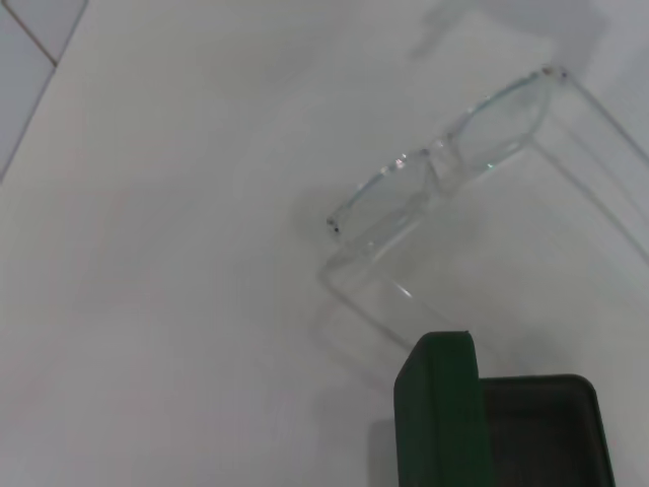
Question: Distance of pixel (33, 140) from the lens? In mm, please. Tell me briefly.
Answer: From the lens, pixel (33, 140) is about 452 millimeters away.

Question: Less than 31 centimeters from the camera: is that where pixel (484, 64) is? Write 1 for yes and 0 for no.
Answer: 0

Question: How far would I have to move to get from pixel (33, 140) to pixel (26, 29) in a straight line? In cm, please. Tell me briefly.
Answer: In the real scene, pixel (33, 140) and pixel (26, 29) are separated by 8 centimeters, point to point.

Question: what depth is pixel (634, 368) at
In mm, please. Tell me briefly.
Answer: From the viewpoint of this photo, pixel (634, 368) is 287 millimeters away.

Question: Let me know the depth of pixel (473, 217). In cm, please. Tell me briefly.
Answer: The distance between the lens and pixel (473, 217) is 34 centimeters.

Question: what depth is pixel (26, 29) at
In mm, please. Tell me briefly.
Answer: Pixel (26, 29) appears at a camera distance of 444 millimeters.

